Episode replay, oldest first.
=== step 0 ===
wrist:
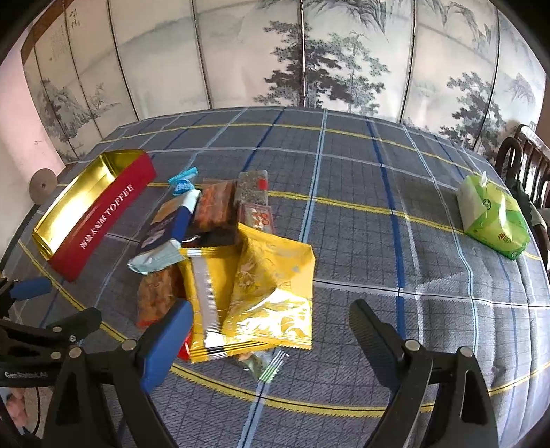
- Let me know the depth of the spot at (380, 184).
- 0.278 m
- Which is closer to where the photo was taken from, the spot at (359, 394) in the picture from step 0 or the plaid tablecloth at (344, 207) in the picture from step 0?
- the spot at (359, 394) in the picture from step 0
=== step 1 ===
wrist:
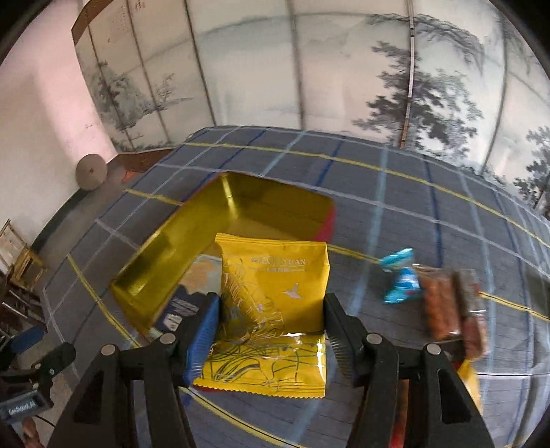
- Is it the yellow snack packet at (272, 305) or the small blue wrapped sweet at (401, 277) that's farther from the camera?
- the small blue wrapped sweet
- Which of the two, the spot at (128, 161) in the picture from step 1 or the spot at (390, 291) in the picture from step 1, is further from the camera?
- the spot at (128, 161) in the picture from step 1
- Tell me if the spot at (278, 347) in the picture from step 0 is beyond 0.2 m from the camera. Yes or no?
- no
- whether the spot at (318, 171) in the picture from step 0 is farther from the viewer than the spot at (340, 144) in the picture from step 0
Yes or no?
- no
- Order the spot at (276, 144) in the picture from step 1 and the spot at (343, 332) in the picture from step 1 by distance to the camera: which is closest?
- the spot at (343, 332) in the picture from step 1
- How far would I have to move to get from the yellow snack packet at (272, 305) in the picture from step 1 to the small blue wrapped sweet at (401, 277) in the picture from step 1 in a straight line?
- 0.159 m
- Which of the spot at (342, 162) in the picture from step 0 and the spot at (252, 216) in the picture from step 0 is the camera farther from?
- the spot at (342, 162) in the picture from step 0
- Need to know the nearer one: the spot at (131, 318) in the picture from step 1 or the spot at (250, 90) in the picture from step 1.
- the spot at (131, 318) in the picture from step 1
